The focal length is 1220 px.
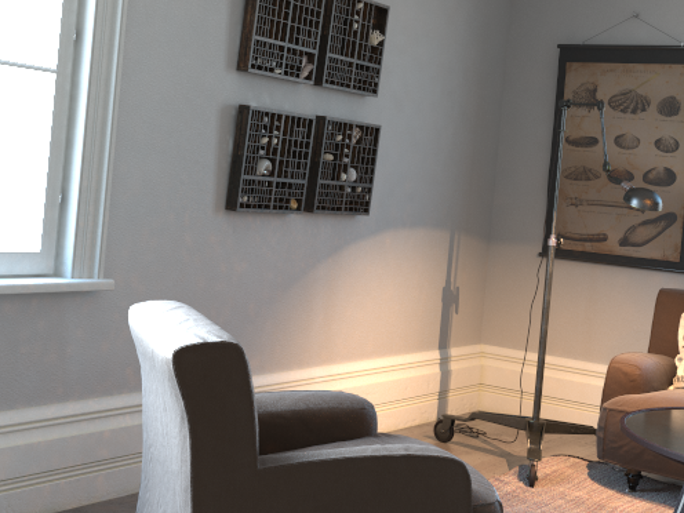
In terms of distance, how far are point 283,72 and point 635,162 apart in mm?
2300

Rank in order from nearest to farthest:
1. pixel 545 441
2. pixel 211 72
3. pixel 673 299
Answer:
pixel 211 72, pixel 673 299, pixel 545 441

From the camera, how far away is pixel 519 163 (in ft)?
22.1

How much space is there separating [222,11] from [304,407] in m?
1.73

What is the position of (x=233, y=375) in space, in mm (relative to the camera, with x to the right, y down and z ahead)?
(-251, 275, 2837)

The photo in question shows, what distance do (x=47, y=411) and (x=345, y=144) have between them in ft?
6.26

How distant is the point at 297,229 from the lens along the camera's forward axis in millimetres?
5186

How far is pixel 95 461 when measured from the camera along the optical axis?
420 cm

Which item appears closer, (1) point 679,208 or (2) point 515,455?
(2) point 515,455

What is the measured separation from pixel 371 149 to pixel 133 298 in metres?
1.59

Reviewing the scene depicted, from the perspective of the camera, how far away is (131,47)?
417 centimetres

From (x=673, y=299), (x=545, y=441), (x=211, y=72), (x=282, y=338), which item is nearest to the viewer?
(x=211, y=72)

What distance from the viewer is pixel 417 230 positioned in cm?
610

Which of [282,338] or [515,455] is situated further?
[515,455]

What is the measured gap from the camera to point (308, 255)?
528cm

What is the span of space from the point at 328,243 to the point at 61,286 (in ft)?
5.66

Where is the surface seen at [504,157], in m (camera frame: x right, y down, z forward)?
(0.88, -0.54, 6.79)

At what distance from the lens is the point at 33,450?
3936 millimetres

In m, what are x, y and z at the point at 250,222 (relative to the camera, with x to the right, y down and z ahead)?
(-0.37, -0.14, 4.89)

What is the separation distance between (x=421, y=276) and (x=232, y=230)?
163cm

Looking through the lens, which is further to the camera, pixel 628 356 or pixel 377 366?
pixel 377 366

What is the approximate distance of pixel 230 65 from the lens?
466 cm

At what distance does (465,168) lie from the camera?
21.3 ft
